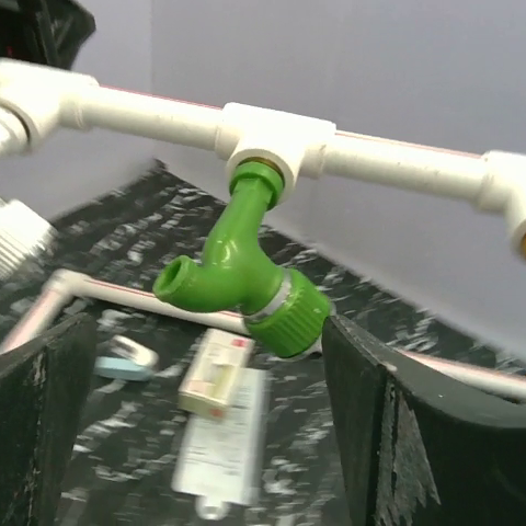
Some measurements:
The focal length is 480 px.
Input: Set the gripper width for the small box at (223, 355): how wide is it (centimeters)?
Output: 5.8
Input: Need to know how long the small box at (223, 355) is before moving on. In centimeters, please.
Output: 11.1
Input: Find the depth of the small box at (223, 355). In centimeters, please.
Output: 58.1
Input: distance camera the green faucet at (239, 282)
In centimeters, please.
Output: 19.9
